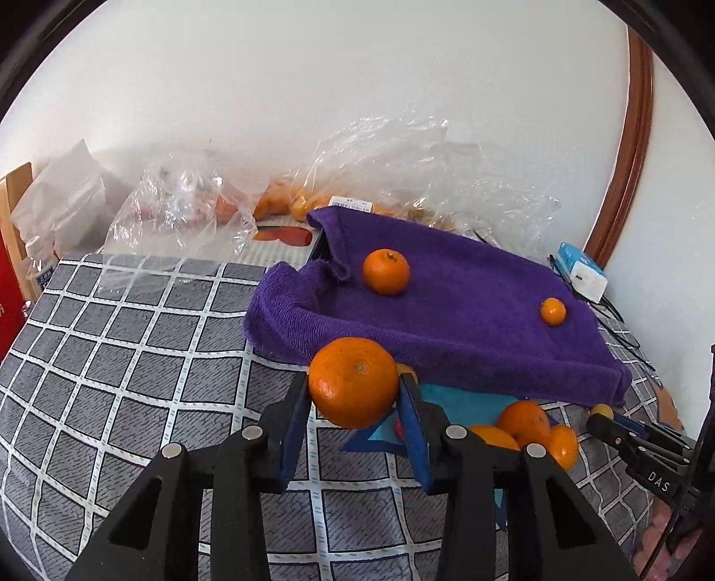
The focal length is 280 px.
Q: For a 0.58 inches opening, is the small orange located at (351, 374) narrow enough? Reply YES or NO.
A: NO.
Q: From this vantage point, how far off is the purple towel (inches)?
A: 9.4 inches.
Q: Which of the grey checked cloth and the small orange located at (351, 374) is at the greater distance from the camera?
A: The grey checked cloth.
